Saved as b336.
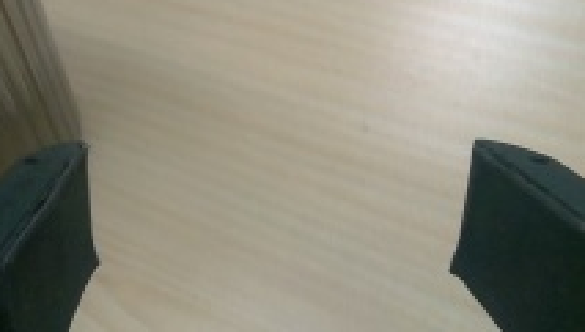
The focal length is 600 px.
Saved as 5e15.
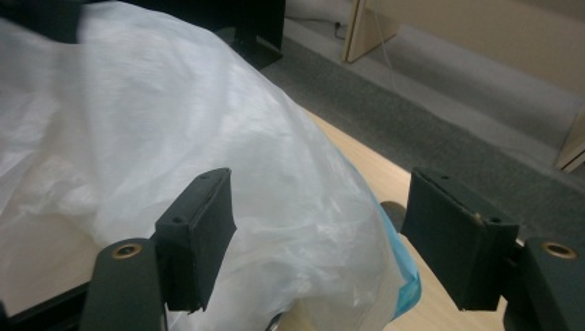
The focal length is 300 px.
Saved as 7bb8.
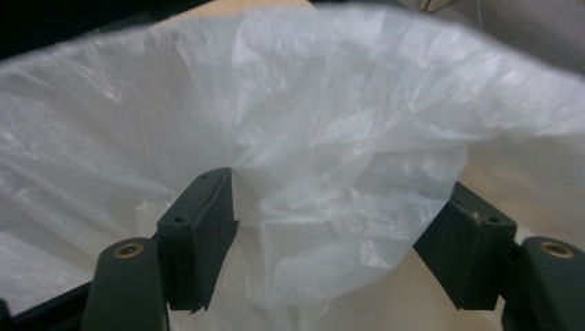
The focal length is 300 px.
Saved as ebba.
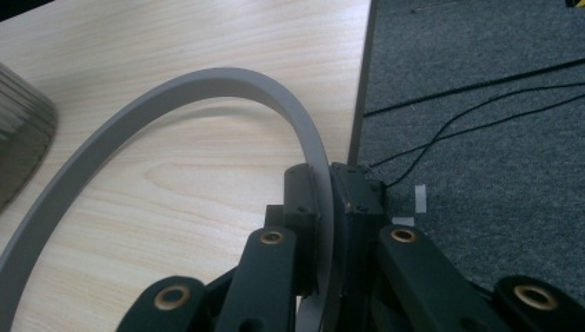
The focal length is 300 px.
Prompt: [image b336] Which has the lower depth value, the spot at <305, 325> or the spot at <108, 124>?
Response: The spot at <305, 325>.

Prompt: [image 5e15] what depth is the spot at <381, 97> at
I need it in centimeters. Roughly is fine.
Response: 161 cm.

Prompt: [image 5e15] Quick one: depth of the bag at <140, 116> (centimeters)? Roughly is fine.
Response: 13 cm.

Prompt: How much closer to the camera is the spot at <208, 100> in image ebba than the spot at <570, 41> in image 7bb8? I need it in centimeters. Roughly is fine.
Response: 128 cm.

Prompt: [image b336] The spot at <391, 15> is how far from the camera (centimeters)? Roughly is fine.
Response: 33 cm.

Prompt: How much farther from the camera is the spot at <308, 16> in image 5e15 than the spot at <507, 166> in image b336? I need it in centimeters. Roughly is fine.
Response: 207 cm.

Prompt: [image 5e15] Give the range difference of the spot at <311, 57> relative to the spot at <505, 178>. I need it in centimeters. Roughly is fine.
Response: 51 cm.

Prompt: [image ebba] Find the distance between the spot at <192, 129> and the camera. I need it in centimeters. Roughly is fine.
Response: 20 cm.

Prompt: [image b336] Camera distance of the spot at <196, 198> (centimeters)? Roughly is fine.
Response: 26 cm.

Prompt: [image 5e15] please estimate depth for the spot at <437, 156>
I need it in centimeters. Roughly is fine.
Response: 136 cm.

